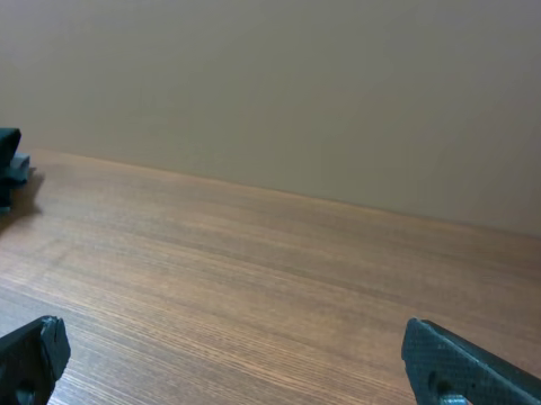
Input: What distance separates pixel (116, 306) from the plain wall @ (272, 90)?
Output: Around 39.3 centimetres
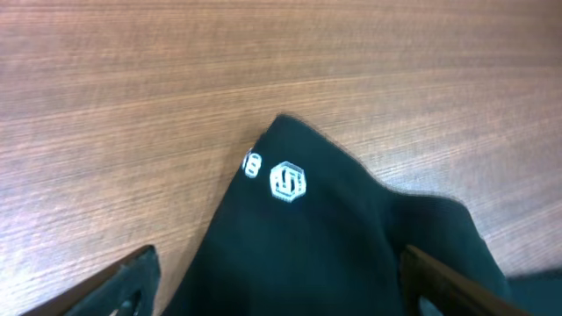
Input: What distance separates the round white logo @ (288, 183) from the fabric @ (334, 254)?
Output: Around 4.4 centimetres
